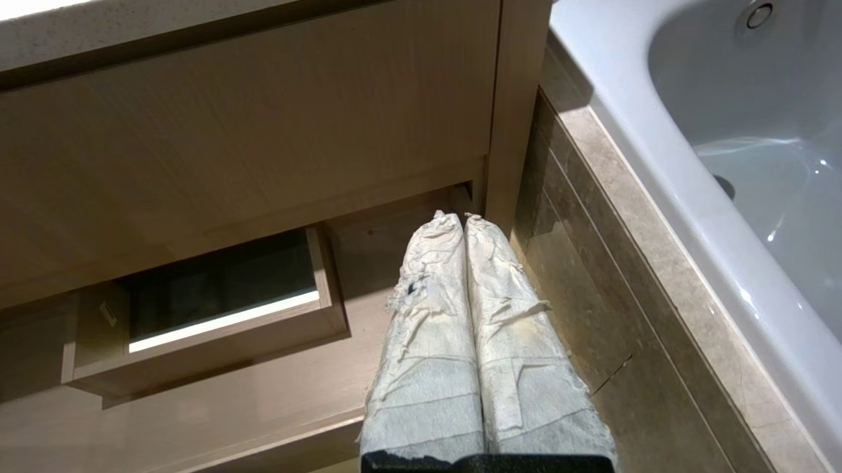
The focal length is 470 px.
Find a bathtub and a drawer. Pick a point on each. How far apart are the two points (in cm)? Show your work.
Bathtub: pixel (734, 89), depth: about 81.8 cm
Drawer: pixel (169, 327), depth: about 84.7 cm
Difference across the image: about 109.7 cm
Depth difference = 84.7 - 81.8 = 2.9 cm
Distance = sqrt(difference across the image^2 + depth difference^2) = sqrt(109.7^2 + 2.9^2) = 109.7 cm
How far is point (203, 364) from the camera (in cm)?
73.6
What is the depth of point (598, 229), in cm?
57.2
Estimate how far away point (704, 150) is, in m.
0.91
